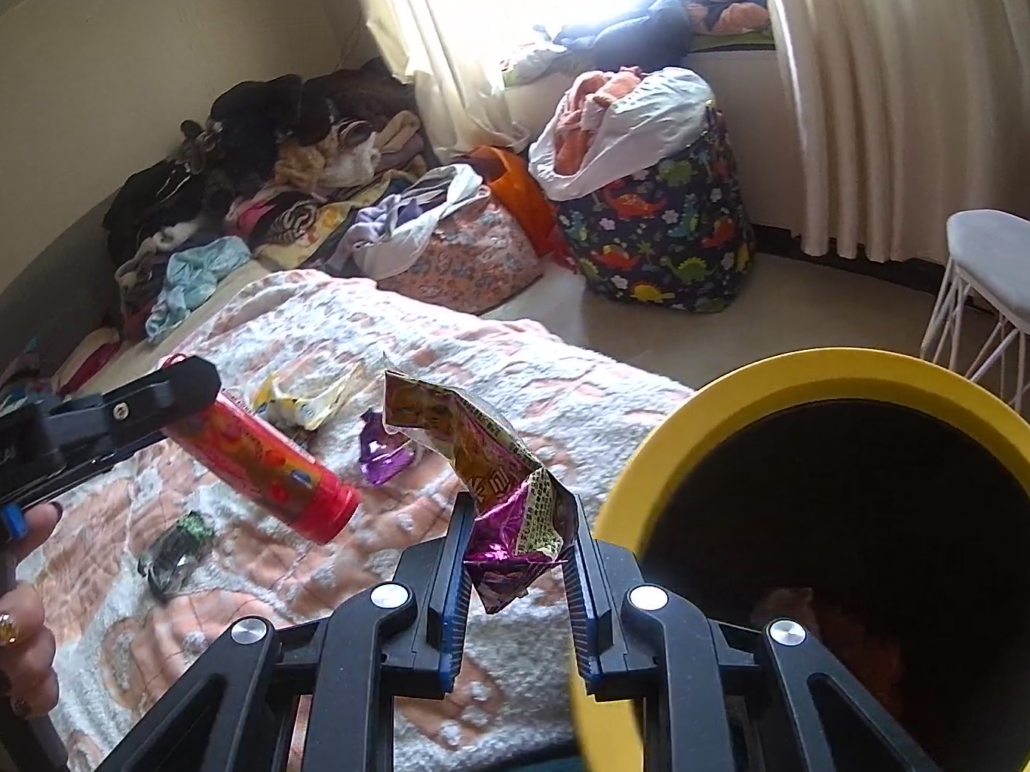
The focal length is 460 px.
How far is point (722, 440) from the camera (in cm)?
19.8
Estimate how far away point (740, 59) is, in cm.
86.4
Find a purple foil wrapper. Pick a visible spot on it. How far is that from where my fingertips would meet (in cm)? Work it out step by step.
Where the fingertips would meet: at (521, 522), depth ≈ 12.9 cm
Purple foil wrapper: at (389, 452), depth ≈ 26.7 cm
Ahead = object depth − fingertip depth = 26.7 − 12.9 = 13.8 cm
Right of the fingertips ≈ -7.7 cm
Down from the fingertips ≈ -0.2 cm
Total distance = √(ahead² + right² + down²) = √(13.8² + (-7.7)² + (-0.2)²) = 15.8 cm
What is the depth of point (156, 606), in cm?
23.3
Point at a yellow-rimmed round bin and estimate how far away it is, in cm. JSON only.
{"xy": [875, 479], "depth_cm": 20.3}
